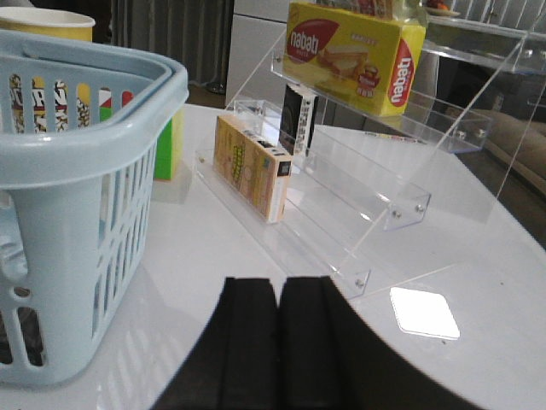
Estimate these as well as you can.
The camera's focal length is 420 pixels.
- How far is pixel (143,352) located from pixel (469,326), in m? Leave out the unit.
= 0.290
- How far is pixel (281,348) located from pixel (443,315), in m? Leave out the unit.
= 0.364
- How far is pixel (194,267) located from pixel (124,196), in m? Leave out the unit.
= 0.146
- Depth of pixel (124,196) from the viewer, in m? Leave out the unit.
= 0.288
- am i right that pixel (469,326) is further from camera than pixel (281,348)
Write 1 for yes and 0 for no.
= 1
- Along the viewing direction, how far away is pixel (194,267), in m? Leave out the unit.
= 0.413
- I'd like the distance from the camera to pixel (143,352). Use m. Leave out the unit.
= 0.316
